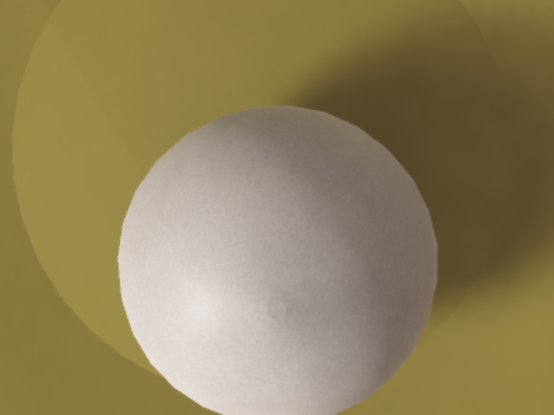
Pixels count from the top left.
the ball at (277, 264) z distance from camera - 0.16 m.
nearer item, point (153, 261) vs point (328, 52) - Point (153, 261).
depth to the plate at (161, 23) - 0.23 m.
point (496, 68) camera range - 0.23 m.
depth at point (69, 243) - 0.24 m.
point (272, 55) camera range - 0.23 m.
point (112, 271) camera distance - 0.24 m.
